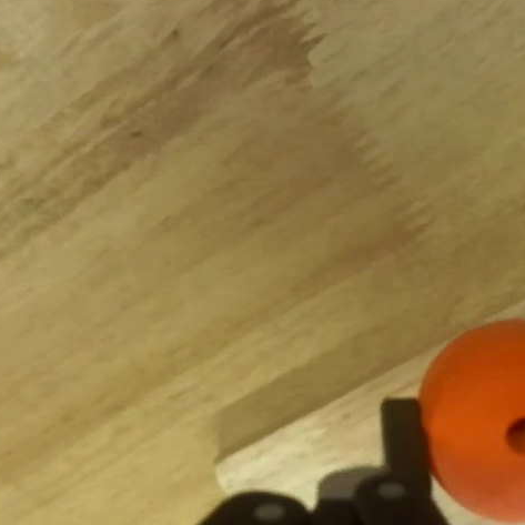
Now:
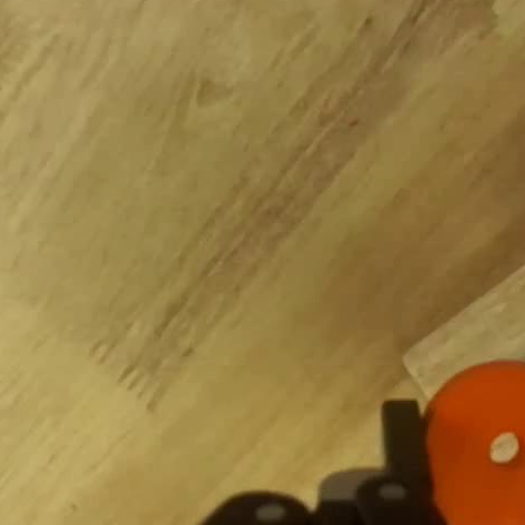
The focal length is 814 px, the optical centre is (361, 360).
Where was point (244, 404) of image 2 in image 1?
out of view
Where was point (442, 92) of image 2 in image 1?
[235, 128]
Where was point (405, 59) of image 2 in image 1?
[205, 82]
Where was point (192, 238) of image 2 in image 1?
out of view
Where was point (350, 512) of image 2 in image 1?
on the gripper
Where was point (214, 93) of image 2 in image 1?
out of view
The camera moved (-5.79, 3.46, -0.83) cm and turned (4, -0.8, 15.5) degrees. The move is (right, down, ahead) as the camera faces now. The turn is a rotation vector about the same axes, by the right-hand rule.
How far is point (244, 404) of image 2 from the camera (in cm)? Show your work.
Same point in image 1: out of view, so can't triangulate
Depth: about 20.8 cm
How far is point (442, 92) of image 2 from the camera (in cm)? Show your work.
Same point in image 1: (235, 128)
Lens distortion: small
Corrected for the turn = (235, 128) rotated by (-4, 0.8, -15.5) degrees = (200, 228)
Parallax in x = 200 - 442 = -242 px
Pixels from centre = 200 - 361 = -161 px
Depth = (focal length * move right - pixels from centre * move ahead) / parallax = (814 * (-5.79) - (-161) * (-0.83)) / (-242) = (-4713.06 - 133.63) / (-242) = -4846.69 / (-242) = 20.0 cm
